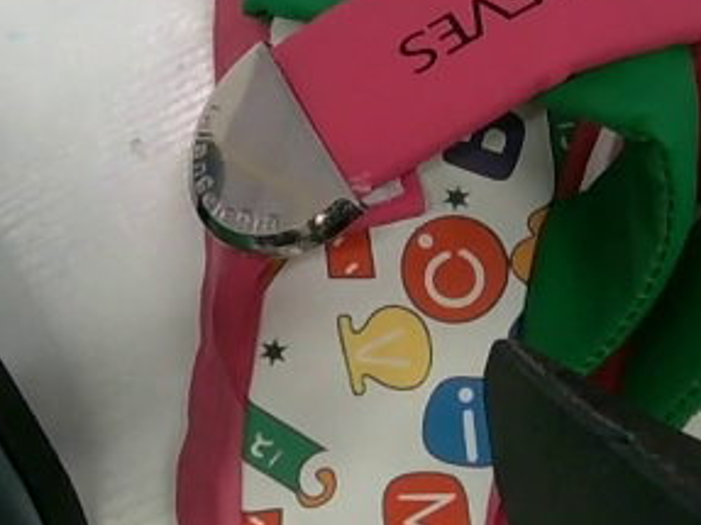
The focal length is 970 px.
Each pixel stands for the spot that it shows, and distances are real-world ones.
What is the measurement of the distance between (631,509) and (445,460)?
0.139m

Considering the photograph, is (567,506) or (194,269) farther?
(194,269)

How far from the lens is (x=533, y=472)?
0.131m

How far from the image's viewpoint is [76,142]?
0.254m

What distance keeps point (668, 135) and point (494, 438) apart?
0.078m

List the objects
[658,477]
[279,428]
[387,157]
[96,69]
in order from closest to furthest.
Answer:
1. [658,477]
2. [387,157]
3. [279,428]
4. [96,69]

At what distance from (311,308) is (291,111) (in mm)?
52

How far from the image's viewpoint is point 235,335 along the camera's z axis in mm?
222

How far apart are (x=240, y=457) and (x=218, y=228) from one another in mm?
61

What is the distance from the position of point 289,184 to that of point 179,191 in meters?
0.073

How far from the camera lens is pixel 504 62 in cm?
18.9

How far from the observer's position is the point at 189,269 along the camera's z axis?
0.855 feet

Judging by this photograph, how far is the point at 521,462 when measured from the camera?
0.445 ft

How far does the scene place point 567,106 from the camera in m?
0.196

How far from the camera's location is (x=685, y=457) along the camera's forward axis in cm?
10.1

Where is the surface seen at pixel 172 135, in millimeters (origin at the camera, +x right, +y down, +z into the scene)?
(-49, -34, 258)

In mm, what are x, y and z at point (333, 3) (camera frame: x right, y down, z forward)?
(-4, -57, 214)

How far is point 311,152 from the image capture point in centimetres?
19.5

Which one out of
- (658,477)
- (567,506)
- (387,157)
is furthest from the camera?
(387,157)

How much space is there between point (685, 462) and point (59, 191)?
0.637ft

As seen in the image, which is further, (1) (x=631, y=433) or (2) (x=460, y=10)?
(2) (x=460, y=10)

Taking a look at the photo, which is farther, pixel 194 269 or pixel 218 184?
pixel 194 269

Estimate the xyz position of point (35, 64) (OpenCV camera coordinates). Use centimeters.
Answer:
(-8.5, -5.3, 25.2)
